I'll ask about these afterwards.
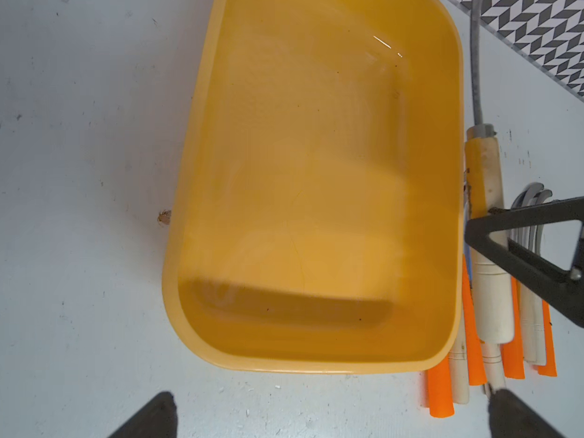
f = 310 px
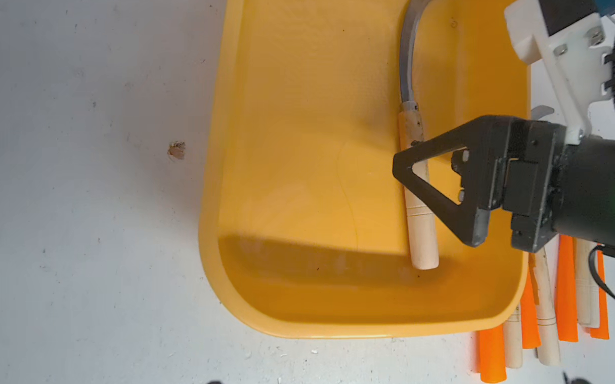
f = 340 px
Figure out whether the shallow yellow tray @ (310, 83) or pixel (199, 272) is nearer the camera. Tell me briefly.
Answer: Pixel (199, 272) is nearer the lens.
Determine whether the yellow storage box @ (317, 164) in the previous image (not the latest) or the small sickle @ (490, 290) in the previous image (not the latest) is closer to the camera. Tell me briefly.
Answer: Going with the small sickle.
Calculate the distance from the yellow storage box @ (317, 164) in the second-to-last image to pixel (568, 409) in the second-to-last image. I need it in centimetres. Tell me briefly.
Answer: Straight line: 51.2 centimetres.
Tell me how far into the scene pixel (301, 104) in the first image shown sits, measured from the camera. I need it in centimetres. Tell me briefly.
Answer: I'd say 31.4 centimetres.
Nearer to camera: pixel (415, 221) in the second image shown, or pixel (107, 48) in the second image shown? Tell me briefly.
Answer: That's pixel (107, 48) in the second image shown.
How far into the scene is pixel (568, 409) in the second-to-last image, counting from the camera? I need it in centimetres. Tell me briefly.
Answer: Its depth is about 44.9 centimetres.
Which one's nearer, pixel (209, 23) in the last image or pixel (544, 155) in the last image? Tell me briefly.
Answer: Pretty sure it's pixel (544, 155) in the last image.
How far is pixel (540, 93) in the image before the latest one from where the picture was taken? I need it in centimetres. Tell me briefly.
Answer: I'd estimate 54.8 centimetres.
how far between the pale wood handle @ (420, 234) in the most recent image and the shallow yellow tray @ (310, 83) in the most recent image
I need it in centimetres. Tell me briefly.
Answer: Estimated: 14.5 centimetres.
